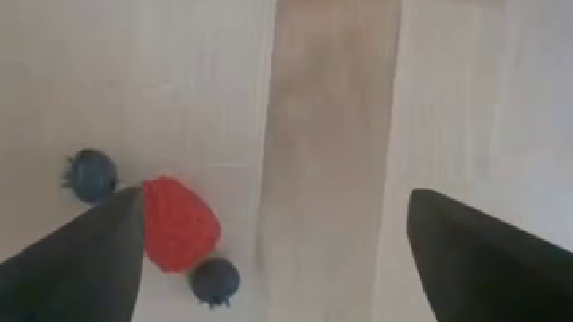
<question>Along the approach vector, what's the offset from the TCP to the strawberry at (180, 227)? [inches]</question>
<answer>1.3 in</answer>
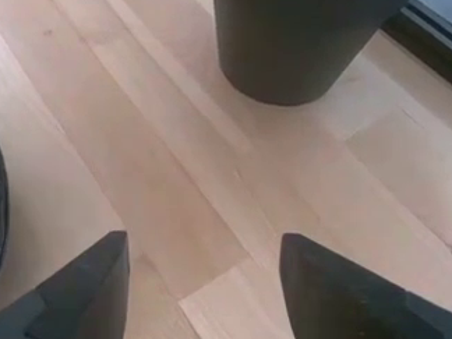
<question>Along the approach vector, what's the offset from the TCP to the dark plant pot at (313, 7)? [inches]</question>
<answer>5.3 in</answer>
